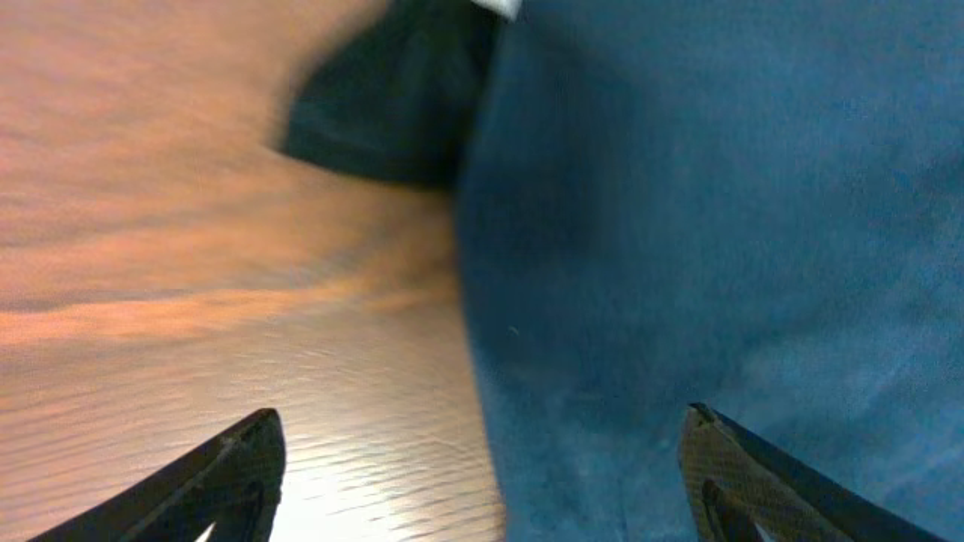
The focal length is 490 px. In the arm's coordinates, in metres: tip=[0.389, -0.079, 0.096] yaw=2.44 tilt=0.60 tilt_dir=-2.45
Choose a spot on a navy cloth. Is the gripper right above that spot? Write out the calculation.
Navy cloth: at (708, 226)
Where the gripper would land: (445, 395)
Offset right in the picture ≈ 0.098 m
Offset up in the picture ≈ 0.066 m
Picture right, in the arm's axes = (cos(yaw), sin(yaw)) = (cos(2.44), sin(2.44)) = (-0.764, 0.645)
Picture up, in the arm's axes = (-sin(yaw), cos(yaw)) = (-0.645, -0.764)
Move = offset right × picture right + offset up × picture up = 0.098 × (-0.764, 0.645) + 0.066 × (-0.645, -0.764) = (-0.117, 0.013) m
New position = tip + move = (0.389, -0.079) + (-0.117, 0.013) = (0.272, -0.066) m
Length of the move = √((-0.117)² + 0.013²) = 0.118 m
Lined up (within 0.02 m)? 0.118 ≥ 0.02, so no
